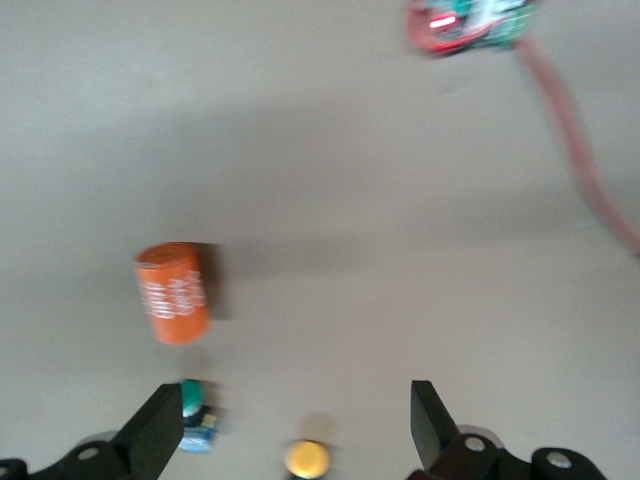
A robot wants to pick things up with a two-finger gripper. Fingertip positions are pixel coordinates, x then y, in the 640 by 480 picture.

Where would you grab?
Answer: [[145, 302], [224, 283]]

